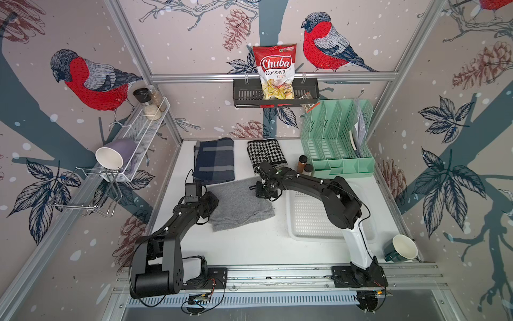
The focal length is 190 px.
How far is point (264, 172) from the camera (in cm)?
78.8
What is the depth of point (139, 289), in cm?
40.8
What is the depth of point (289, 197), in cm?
86.0
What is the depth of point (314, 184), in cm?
60.1
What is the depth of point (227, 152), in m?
1.149
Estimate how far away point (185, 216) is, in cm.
58.0
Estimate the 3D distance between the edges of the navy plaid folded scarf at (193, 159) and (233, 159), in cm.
23.2
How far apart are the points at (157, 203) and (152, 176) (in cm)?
14.4
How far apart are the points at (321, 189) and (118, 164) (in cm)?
64.9
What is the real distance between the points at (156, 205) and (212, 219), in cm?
37.8
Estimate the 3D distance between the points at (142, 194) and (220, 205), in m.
0.369
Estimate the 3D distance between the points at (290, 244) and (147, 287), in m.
0.563
